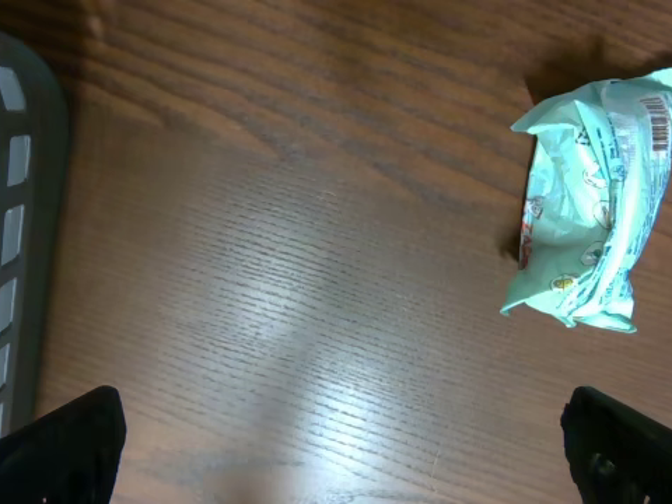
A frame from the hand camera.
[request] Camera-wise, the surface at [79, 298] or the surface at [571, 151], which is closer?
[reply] the surface at [571, 151]
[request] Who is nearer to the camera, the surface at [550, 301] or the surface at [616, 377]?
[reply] the surface at [550, 301]
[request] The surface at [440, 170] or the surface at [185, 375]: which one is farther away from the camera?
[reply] the surface at [185, 375]
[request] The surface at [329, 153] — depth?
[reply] about 23.2 centimeters
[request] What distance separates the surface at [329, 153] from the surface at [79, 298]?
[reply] about 17.1 centimeters
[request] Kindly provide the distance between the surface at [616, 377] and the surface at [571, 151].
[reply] about 14.5 centimeters
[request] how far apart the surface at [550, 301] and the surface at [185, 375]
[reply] about 21.0 centimeters
